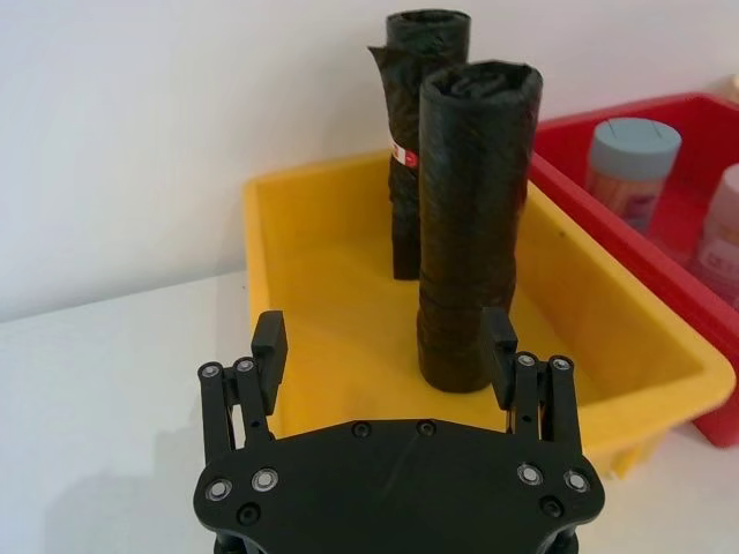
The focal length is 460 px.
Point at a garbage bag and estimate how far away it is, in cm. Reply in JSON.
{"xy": [478, 106], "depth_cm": 15.1}
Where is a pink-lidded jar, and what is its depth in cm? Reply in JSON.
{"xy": [714, 264], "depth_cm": 26.3}
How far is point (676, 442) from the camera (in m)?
0.227
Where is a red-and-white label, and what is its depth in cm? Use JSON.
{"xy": [409, 158], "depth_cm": 27.8}
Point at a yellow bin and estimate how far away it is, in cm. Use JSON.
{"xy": [648, 374], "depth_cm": 20.5}
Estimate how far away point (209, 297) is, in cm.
33.9
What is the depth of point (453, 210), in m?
0.180
